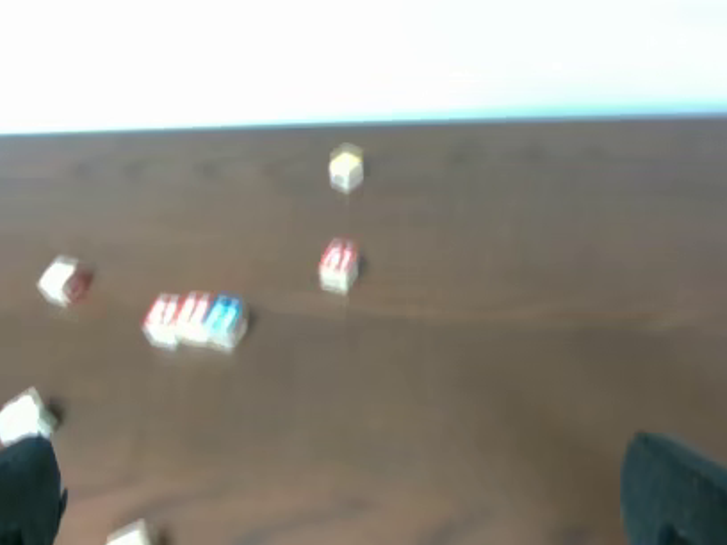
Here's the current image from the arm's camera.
How far back from the lens is the point at x=38, y=132?
882 mm
Find the distance between the point at x=193, y=342 and the camera.
568 mm
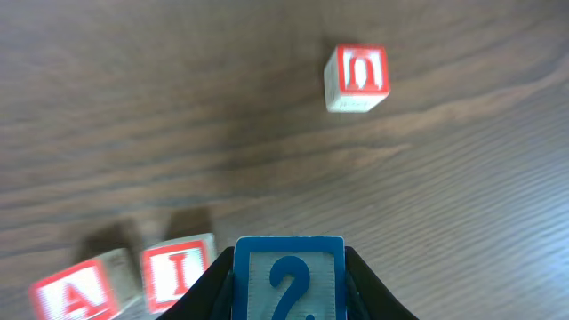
How far back from the lens is the point at x=194, y=100?
182 mm
Find the distance between the point at x=284, y=214 and the camera.
180 mm
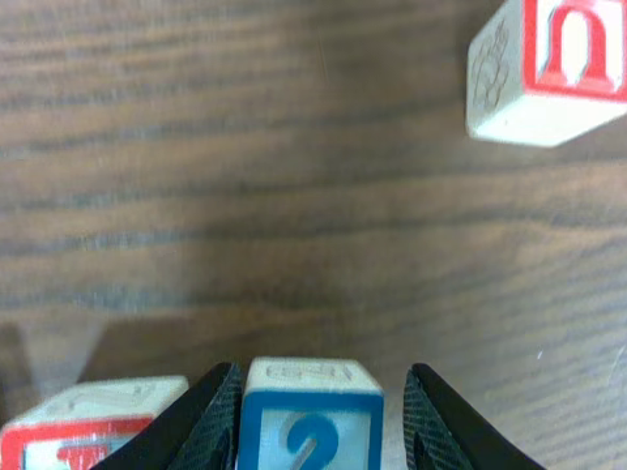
How far back from the lens is the point at x=187, y=236?
117 mm
Find the distance between the point at x=122, y=150 and the camera.
118 mm
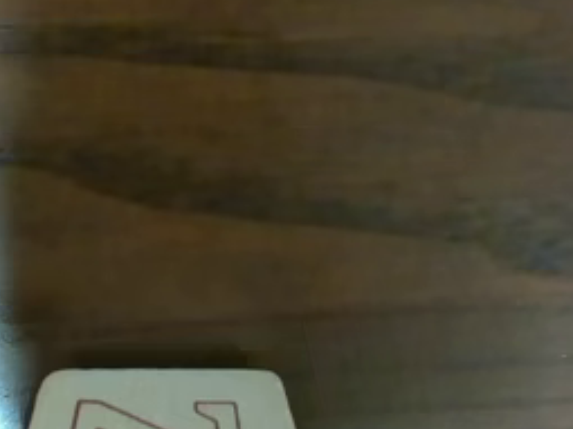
How far back from the lens is the point at x=68, y=259?
87 mm
Find the distance between the point at x=338, y=194 and the camera.
90 mm
